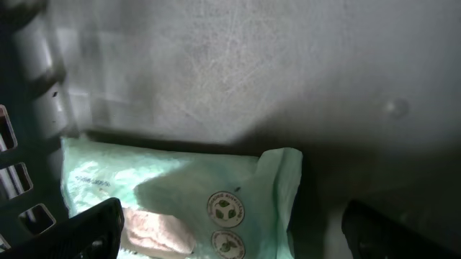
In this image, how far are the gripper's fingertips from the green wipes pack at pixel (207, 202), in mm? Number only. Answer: 12
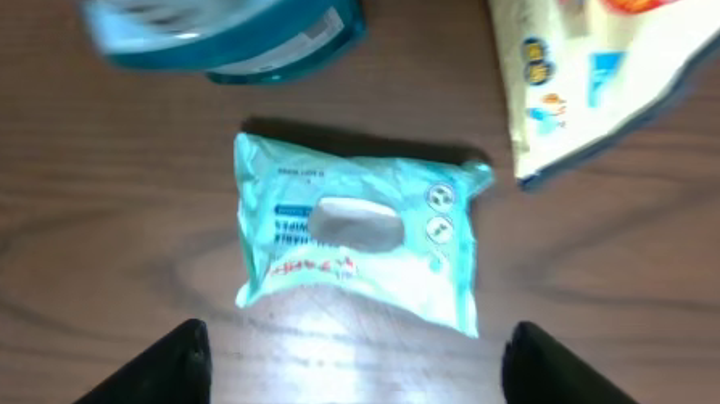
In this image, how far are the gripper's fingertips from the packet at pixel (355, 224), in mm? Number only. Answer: 144
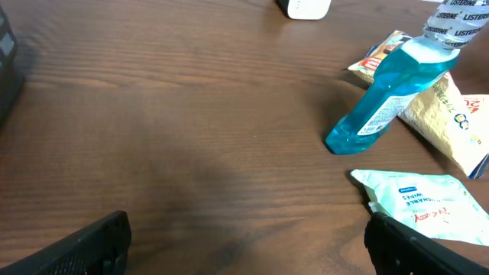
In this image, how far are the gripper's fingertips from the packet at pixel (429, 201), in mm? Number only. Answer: 215
